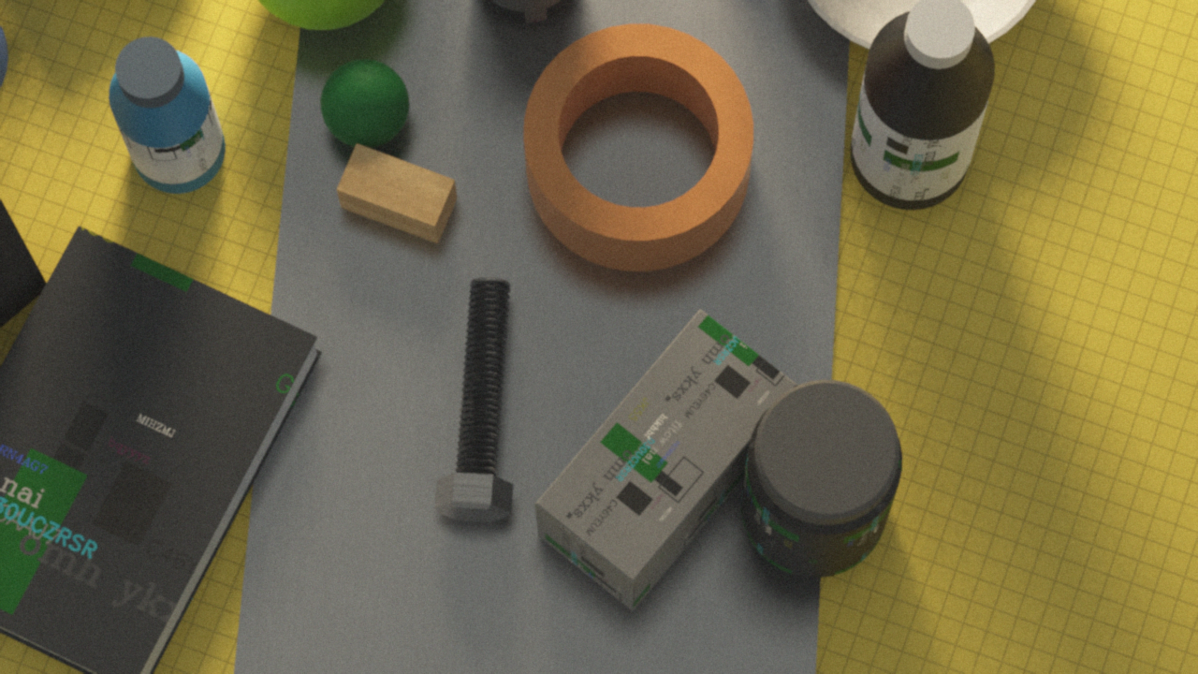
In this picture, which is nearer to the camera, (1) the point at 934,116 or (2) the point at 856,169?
(1) the point at 934,116

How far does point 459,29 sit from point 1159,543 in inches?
16.56

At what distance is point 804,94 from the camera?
166.6 cm

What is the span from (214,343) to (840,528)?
1.031 ft

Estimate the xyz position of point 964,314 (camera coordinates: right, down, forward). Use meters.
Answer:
(0.175, -0.011, 1.635)

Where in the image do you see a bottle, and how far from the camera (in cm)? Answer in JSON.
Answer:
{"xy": [921, 105], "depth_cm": 152.9}

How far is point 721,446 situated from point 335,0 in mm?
286

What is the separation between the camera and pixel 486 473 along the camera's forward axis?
158.9 centimetres

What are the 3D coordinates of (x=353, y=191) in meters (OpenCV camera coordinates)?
(-0.117, -0.069, 1.625)

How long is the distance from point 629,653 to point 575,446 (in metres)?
0.10

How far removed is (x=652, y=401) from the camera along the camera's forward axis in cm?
155.5

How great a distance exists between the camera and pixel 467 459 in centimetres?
159.2

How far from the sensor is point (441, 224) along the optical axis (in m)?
1.63

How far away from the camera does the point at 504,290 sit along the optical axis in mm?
1619

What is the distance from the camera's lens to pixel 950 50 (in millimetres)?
1494

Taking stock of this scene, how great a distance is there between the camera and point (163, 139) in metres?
1.58

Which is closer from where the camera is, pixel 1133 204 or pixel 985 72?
pixel 985 72
